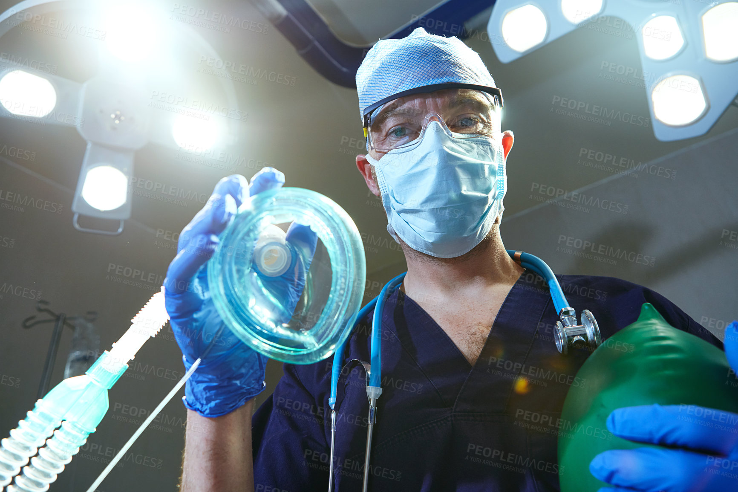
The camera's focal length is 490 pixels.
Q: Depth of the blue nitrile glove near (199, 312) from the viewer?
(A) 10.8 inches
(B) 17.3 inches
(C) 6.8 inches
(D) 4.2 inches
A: B
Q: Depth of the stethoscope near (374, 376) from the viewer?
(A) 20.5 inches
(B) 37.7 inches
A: A
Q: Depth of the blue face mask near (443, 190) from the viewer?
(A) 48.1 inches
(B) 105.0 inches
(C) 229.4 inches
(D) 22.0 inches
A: D
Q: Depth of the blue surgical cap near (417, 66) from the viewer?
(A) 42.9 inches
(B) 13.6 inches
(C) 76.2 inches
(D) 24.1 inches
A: D
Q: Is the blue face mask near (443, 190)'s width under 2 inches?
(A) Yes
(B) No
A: B
